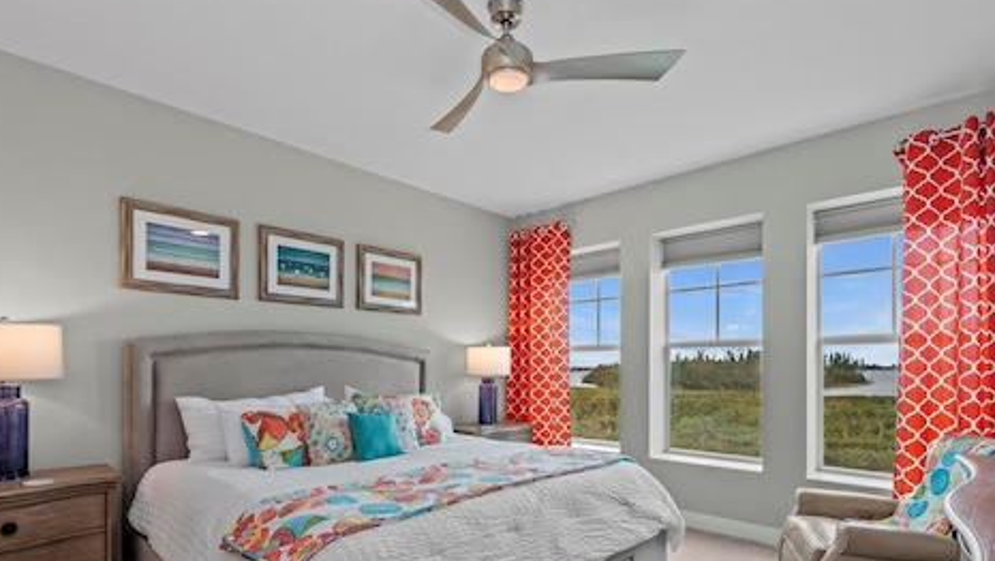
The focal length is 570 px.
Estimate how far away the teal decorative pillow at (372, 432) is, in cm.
320.2
